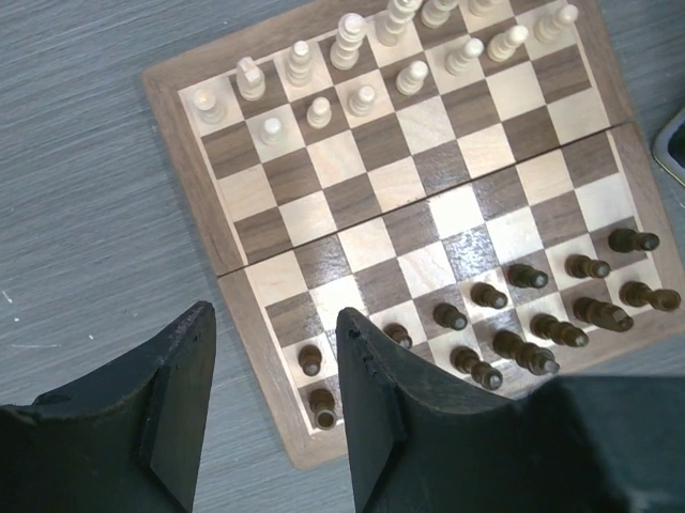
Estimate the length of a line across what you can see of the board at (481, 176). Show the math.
True size ≈ 28.6 cm
Opposite edges: (214, 268), (633, 125)
Size in pixels = √((633 − 214)² + (268 − 125)²) = 443 px
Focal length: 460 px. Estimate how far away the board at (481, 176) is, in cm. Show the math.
Depth = focal length × true size ÷ size in pixels = 460 × 28.6 ÷ 443 = 29.7 cm
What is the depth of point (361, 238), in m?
0.301
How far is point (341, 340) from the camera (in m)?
0.126
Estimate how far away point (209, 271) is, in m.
0.330
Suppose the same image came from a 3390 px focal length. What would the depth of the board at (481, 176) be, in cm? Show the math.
Depth = focal length × true size ÷ size in pixels = 3390 × 28.6 ÷ 443 = 218.9 cm
